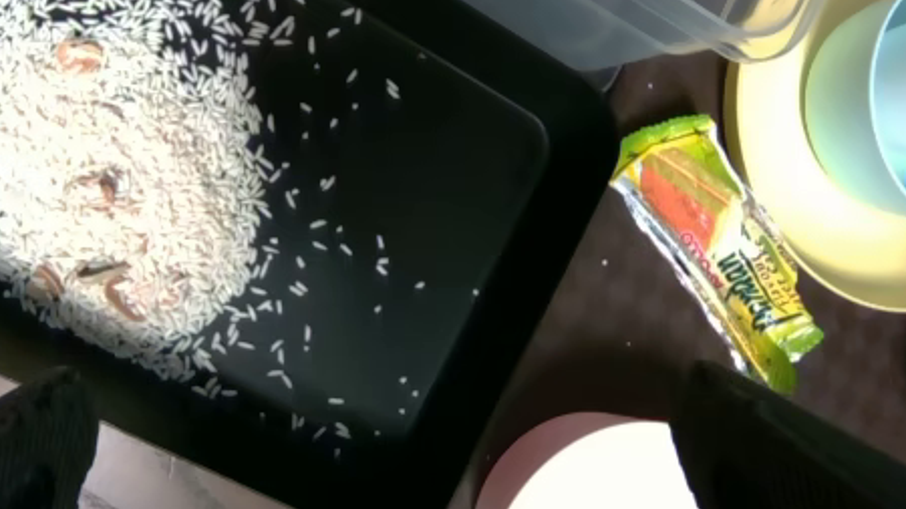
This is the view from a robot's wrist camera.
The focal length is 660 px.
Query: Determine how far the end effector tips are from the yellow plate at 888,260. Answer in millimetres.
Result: 335 millimetres.
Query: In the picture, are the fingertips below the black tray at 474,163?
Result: Yes.
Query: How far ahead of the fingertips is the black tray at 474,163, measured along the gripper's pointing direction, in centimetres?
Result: 18.3 centimetres.
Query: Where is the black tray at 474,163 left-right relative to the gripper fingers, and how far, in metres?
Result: Right: 0.042 metres.
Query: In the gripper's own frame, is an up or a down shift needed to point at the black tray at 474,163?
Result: Down.
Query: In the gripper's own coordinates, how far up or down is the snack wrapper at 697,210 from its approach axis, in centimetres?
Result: Down: 7.5 centimetres.
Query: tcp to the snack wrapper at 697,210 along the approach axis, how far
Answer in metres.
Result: 0.186 metres.
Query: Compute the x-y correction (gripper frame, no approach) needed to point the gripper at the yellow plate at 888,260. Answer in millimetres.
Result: Right: 251 millimetres, down: 108 millimetres.
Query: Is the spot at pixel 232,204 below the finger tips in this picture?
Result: No.
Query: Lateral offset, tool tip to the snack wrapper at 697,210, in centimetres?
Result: Right: 14.5 centimetres.
